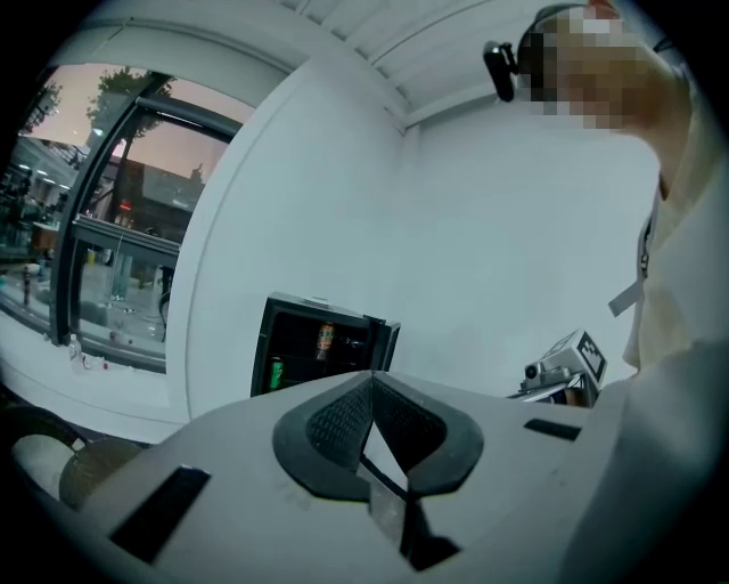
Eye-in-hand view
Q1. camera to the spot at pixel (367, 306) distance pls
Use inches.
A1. 43.2 inches

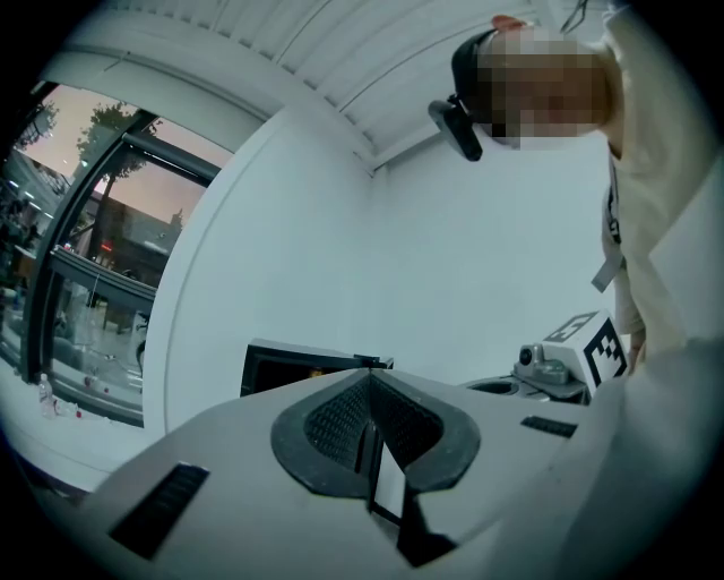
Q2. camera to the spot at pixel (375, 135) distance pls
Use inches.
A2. 52.6 inches

